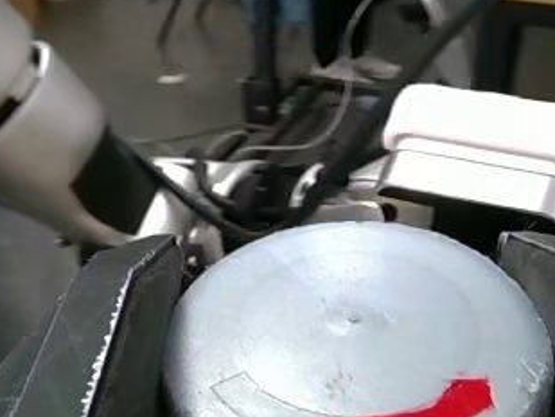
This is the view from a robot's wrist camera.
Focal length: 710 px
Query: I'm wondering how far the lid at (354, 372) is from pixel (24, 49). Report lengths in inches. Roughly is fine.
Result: 10 in
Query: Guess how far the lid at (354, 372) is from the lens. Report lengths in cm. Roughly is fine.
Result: 8 cm
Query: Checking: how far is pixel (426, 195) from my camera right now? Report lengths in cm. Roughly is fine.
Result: 14 cm
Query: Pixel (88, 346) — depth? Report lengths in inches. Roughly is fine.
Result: 3 in
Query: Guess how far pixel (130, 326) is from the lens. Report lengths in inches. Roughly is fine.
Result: 3 in
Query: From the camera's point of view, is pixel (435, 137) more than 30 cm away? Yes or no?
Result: no
